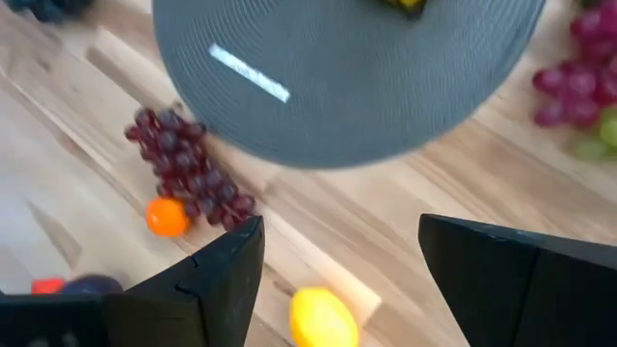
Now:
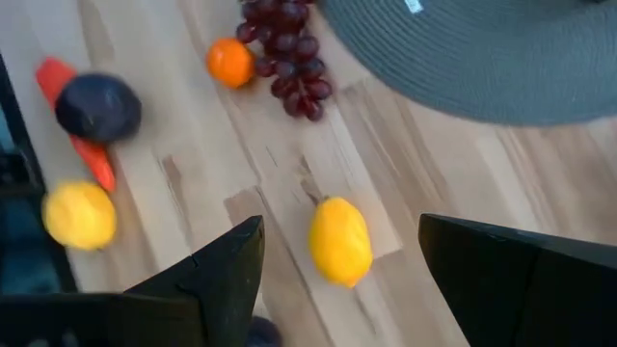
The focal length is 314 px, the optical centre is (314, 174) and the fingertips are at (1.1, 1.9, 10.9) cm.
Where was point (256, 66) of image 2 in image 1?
[187, 212]
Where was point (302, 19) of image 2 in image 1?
[200, 159]
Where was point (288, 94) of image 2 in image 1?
[223, 219]
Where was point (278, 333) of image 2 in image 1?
out of view
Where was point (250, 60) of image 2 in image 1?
[180, 208]
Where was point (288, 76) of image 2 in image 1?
[212, 209]
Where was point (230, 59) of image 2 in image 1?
[165, 215]
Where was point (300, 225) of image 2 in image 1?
[282, 317]
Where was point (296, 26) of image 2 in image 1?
[198, 168]
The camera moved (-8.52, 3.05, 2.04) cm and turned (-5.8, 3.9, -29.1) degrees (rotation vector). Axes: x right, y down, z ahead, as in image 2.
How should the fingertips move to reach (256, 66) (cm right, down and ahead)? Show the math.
In image 1: (187, 212)
Lens distortion: small
Corrected for the turn = (187, 212) rotated by (5.8, -3.9, 29.1) degrees = (167, 108)
Shift in x = 167 - 256 = -89 px
Pixels from centre = 167 - 314 = -147 px
Depth = (focal length * move right - pixels from centre * move ahead) / shift = (314 * (-8.52) - (-147) * 2.04) / (-89) = (-2675.28 - (-299.88)) / (-89) = -2375.4 / (-89) = 26.7 cm
Right of the camera = (x - centre x) * depth / focal length = (256 - 314) * 26.7 / 314 = -4.9 cm
Down from the camera = (y - centre y) * depth / focal length = (66 - 174) * 26.7 / 314 = -9.2 cm
From the fingertips = (right, down, depth) - fingertips = (-4.9, -9.2, 26.7) - (1.1, 1.9, 10.9) = (-6.0, -11.1, 15.8) cm
If I closed now, would that point be between the fingertips? no
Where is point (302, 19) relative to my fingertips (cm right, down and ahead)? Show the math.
In image 1: (200, 159)
Lens distortion: small
Corrected for the turn = (200, 159) rotated by (5.8, -3.9, 29.1) degrees = (205, 66)
Shift in x = 205 - 302 = -97 px
Pixels from centre = 205 - 314 = -109 px
Depth = (focal length * move right - pixels from centre * move ahead) / shift = (314 * (-8.52) - (-109) * 2.04) / (-97) = (-2675.28 - (-222.36)) / (-97) = -2452.92 / (-97) = 25.3 cm
Right of the camera = (x - centre x) * depth / focal length = (302 - 314) * 25.3 / 314 = -1.0 cm
Down from the camera = (y - centre y) * depth / focal length = (19 - 174) * 25.3 / 314 = -12.5 cm
From the fingertips = (right, down, depth) - fingertips = (-1.0, -12.5, 25.3) - (1.1, 1.9, 10.9) = (-2.1, -14.4, 14.4) cm
If I closed now, would that point be between the fingertips? no
